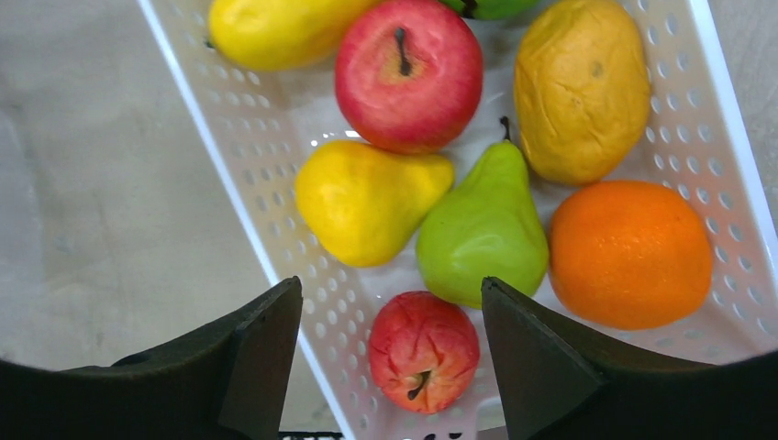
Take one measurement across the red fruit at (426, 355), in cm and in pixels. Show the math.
Actual size: about 6.0 cm
Edge pixels: (372, 328), (472, 378)
Apparent size = sqrt((472 - 372)^2 + (378 - 328)^2) = 112 px
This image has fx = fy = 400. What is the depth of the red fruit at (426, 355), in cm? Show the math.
Depth = focal length * actual size / apparent size = 400 * 6.0 / 112 = 21.4 cm
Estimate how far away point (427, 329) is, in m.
0.209
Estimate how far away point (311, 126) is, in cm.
26.4
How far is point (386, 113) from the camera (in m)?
0.186
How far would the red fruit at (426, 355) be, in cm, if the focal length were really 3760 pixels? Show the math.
Depth = focal length * actual size / apparent size = 3760 * 6.0 / 112 = 201.4 cm
